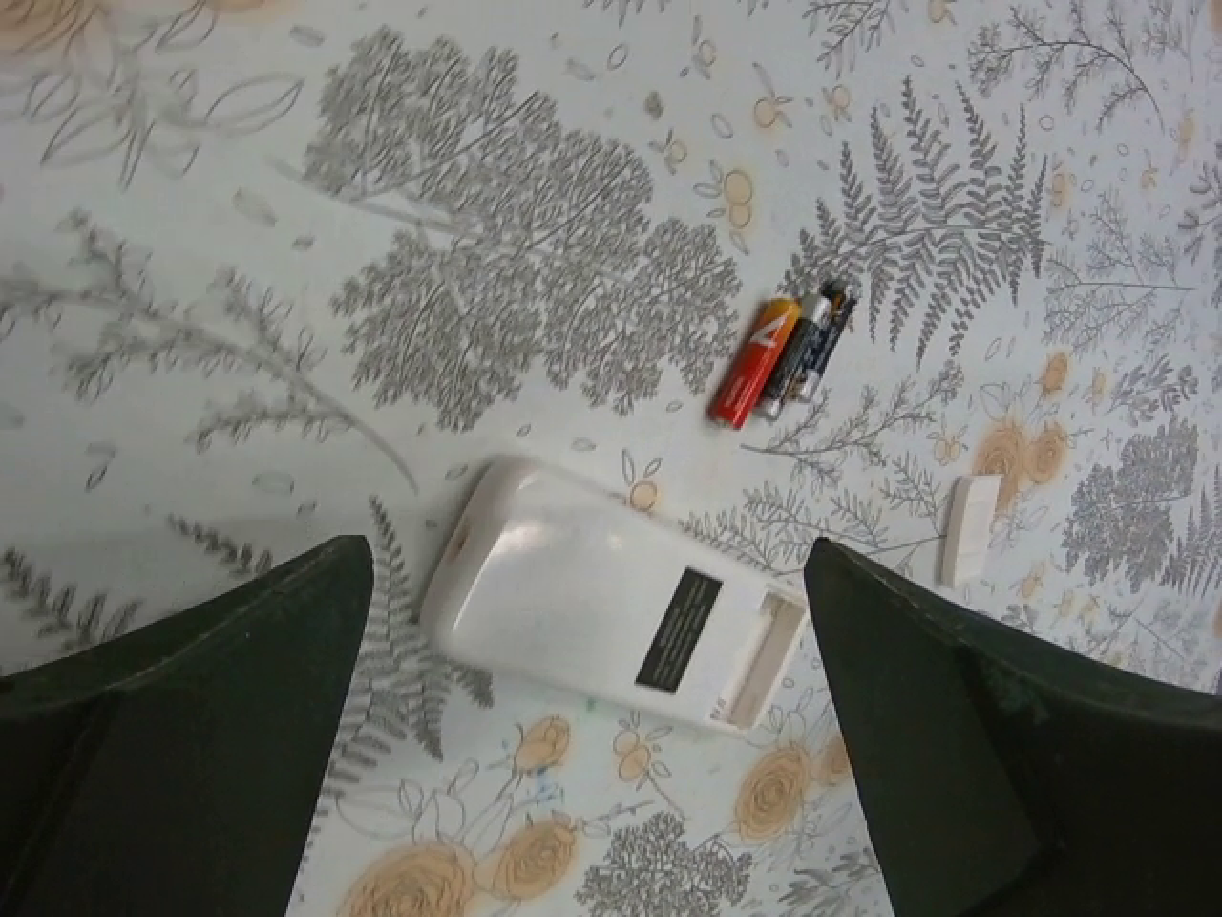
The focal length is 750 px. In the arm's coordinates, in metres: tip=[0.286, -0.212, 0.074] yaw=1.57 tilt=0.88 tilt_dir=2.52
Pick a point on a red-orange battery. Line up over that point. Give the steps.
Red-orange battery: at (736, 400)
Spot straight below the gripper: (484, 507)
Gap right in the picture ≈ 0.083 m
Gap up in the picture ≈ 0.022 m
Picture right, in the arm's axes = (cos(yaw), sin(yaw)) = (cos(1.57), sin(1.57)) = (0.001, 1.000)
Picture up, in the arm's axes = (-sin(yaw), cos(yaw)) = (-1.000, 0.001)
Move = gap right × picture right + gap up × picture up = 0.083 × (0.001, 1.000) + 0.022 × (-1.000, 0.001) = (-0.022, 0.083) m
Target = tip + move = (0.286, -0.212) + (-0.022, 0.083) = (0.264, -0.129) m
Length of the move = √((-0.022)² + 0.083²) = 0.086 m
Lined up before the move (within 0.02 m)? 0.086 ≥ 0.02, so no
